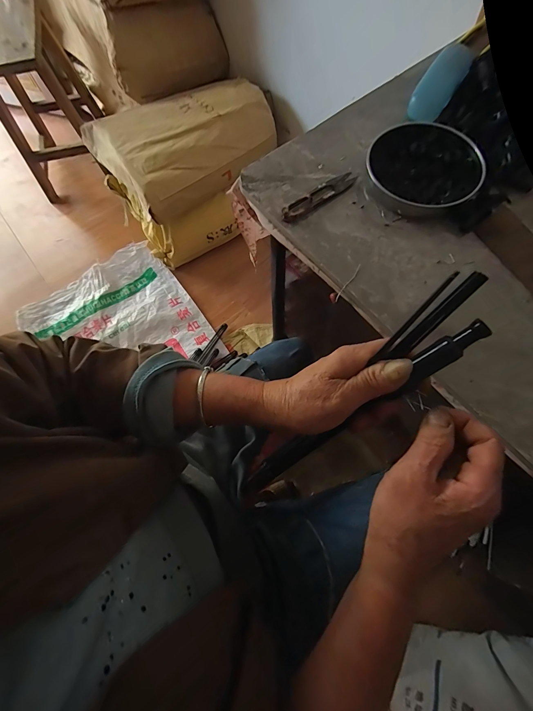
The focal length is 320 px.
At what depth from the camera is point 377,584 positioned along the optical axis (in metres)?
0.212

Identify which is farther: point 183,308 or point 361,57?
point 361,57

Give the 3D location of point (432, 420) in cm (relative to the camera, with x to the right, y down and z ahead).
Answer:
(12.0, 4.7, 23.0)

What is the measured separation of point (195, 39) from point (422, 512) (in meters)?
1.688

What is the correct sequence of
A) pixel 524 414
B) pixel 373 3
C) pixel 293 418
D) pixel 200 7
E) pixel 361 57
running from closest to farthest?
1. pixel 293 418
2. pixel 524 414
3. pixel 200 7
4. pixel 373 3
5. pixel 361 57

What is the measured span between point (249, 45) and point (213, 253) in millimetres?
841

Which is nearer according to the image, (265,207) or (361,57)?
(265,207)

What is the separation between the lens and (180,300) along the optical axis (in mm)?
1274

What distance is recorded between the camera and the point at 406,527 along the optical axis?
0.666ft

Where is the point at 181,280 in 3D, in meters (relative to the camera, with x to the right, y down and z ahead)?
(-0.349, -0.307, 1.309)

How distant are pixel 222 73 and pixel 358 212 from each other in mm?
1356

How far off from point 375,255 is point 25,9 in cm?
169.0

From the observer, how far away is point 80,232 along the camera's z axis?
1468mm

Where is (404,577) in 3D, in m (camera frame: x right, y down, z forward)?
(0.089, 0.143, 0.205)

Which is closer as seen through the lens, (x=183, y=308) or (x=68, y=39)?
(x=183, y=308)

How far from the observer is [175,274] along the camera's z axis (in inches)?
51.43

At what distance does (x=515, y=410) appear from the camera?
31.5 centimetres

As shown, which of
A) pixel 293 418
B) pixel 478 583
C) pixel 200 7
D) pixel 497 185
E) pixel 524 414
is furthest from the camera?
pixel 200 7

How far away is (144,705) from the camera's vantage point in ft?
0.508

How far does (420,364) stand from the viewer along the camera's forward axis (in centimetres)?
23.0

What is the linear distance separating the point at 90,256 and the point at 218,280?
0.586 meters

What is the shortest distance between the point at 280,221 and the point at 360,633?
41.1 cm

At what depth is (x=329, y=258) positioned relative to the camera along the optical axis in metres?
0.384
